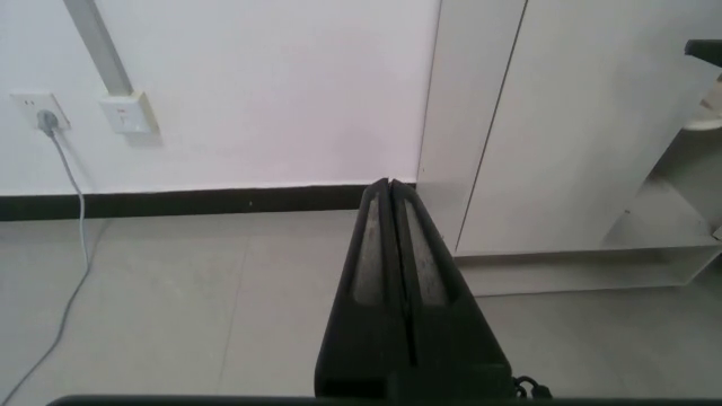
Prompt: depth of the point at (483, 23)
Response: 35.7 cm.

Prompt: I'd like the distance from the camera to the point at (583, 102).
Response: 35.2 cm.

Prompt: Depth check: which is nearer the camera, the point at (293, 252) or the point at (617, 173)?
Response: The point at (617, 173).

Prompt: How far is the point at (195, 323) located from the point at (120, 340)?
Response: 10.7 cm.

Prompt: Tell me the distance from the viewpoint to the point at (120, 340).
Response: 53.3 cm.

Prompt: How far is the point at (617, 173) away from the point at (293, 252)?
Response: 47.8 cm.

